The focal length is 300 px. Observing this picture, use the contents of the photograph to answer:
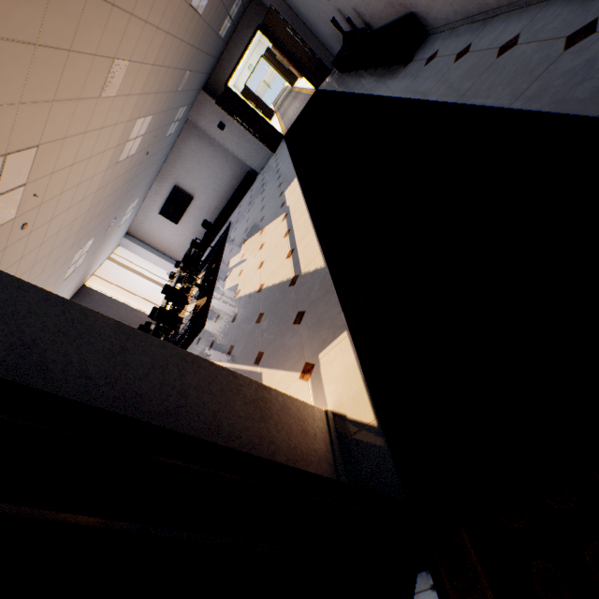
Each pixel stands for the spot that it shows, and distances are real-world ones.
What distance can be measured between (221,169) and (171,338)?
6.81 m

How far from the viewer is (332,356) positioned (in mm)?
2447

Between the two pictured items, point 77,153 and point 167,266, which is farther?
point 167,266

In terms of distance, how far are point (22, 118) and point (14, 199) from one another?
106cm

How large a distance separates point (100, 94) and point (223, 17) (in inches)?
211

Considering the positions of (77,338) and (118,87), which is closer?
(77,338)

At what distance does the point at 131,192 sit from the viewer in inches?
348

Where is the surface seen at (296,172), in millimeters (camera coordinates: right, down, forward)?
(-73, -2838, 6703)

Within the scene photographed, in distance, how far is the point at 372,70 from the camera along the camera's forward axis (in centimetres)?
582

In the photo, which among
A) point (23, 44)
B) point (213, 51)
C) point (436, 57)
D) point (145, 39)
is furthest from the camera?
point (213, 51)

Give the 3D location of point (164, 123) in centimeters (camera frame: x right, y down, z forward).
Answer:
(-347, -453, 770)

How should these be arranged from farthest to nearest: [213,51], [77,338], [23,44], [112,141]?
[213,51]
[112,141]
[23,44]
[77,338]

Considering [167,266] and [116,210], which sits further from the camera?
[167,266]

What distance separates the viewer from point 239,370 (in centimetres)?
383

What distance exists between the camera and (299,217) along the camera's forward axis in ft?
16.3

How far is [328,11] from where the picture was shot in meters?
6.75

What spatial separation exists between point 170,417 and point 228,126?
1146 cm

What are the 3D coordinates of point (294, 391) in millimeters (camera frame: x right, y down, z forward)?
(-45, 810, 2631)

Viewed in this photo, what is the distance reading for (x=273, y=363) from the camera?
318 cm

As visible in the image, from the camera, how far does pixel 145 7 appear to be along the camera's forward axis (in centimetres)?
354

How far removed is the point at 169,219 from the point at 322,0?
903 cm

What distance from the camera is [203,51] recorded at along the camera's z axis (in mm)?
7254

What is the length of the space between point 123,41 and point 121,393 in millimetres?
4310
